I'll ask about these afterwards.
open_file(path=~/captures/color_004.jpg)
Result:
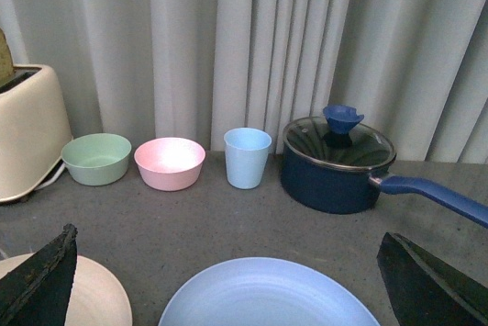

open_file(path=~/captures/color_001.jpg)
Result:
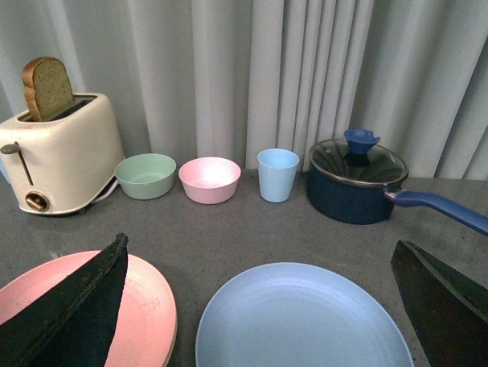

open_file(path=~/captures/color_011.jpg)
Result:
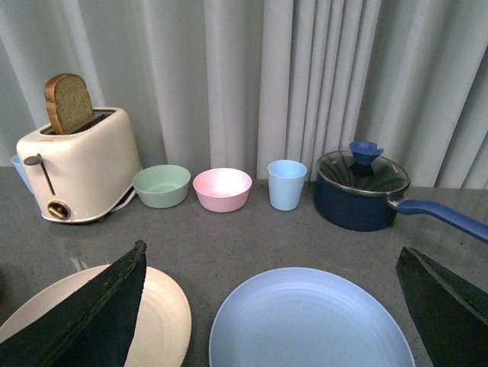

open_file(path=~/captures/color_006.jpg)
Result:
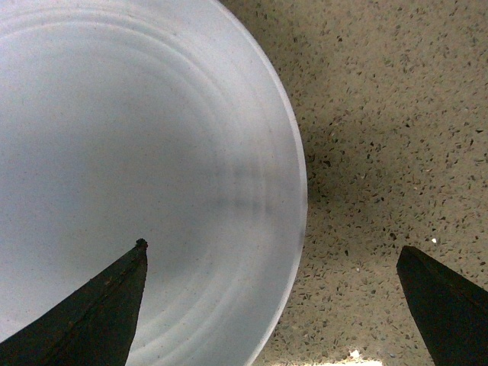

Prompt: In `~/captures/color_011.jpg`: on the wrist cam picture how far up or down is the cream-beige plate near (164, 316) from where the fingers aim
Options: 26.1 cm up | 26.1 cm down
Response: 26.1 cm down

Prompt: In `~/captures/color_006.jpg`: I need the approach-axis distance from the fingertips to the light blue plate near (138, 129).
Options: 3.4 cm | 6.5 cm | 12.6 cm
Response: 6.5 cm

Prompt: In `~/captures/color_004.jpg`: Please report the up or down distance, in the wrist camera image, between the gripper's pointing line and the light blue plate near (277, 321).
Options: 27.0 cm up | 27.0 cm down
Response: 27.0 cm down

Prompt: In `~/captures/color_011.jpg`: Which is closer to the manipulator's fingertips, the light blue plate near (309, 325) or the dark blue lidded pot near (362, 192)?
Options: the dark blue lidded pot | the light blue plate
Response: the light blue plate

